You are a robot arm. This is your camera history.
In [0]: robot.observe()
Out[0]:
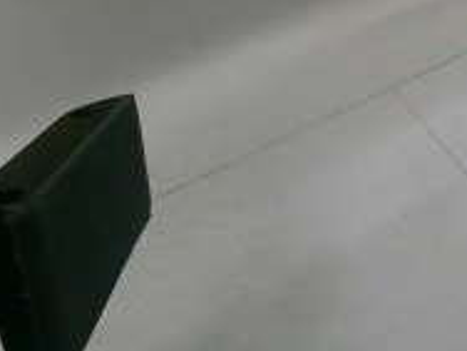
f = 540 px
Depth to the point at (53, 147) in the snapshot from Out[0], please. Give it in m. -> Estimated at 0.087 meters.
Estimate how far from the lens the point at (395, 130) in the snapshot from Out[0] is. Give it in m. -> Maybe 0.166 meters.
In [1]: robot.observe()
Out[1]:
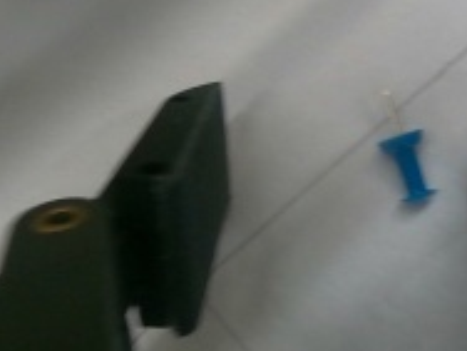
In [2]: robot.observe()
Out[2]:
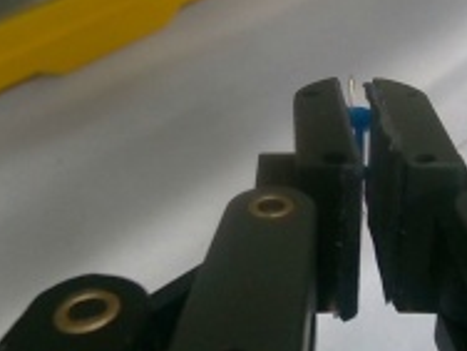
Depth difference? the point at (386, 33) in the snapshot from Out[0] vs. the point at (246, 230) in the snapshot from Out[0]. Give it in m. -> 0.035 meters, approximately.
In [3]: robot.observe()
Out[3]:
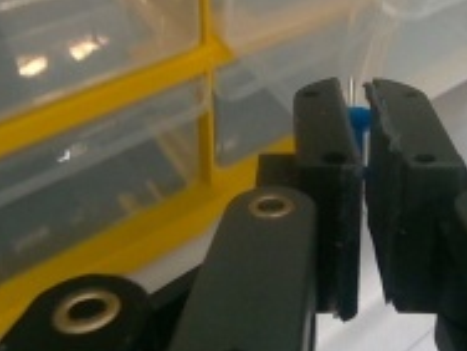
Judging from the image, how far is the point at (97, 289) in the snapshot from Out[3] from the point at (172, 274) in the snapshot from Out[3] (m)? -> Somewhere around 0.230 meters.
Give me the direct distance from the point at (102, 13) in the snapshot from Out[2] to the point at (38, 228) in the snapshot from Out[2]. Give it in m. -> Just about 0.083 meters.
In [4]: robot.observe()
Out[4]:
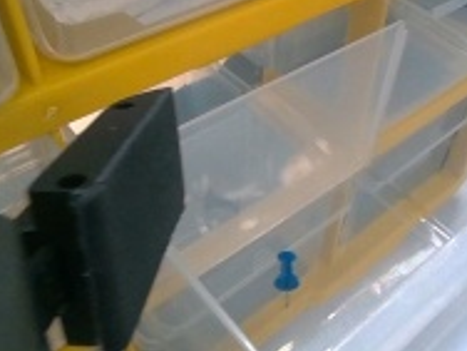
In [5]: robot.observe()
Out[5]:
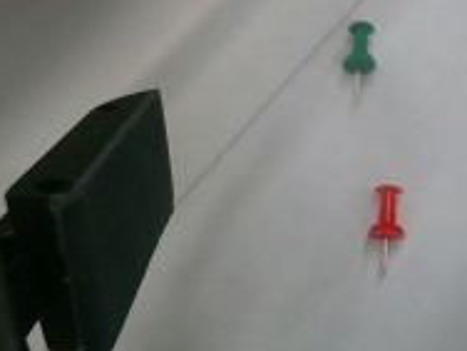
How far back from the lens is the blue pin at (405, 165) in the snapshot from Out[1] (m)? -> It's roughly 0.101 meters from the lens.
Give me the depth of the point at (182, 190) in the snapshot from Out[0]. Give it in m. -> That's 0.162 meters.
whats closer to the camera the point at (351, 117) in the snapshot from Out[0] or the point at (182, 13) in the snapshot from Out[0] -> the point at (351, 117) in the snapshot from Out[0]
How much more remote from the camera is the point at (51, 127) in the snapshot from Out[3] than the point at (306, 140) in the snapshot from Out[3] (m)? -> The point at (51, 127) in the snapshot from Out[3] is farther by 0.111 meters.
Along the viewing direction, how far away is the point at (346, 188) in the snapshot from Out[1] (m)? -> Maybe 0.106 meters.
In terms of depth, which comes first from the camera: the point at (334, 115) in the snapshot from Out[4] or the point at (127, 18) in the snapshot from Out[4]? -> The point at (127, 18) in the snapshot from Out[4] is closer.
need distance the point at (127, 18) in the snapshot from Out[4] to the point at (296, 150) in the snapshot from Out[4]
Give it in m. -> Best guess: 0.078 meters.
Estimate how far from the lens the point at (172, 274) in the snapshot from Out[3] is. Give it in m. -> Approximately 0.295 meters.
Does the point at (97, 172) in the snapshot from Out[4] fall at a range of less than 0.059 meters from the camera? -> no
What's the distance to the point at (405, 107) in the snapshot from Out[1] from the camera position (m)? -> 0.105 meters from the camera.
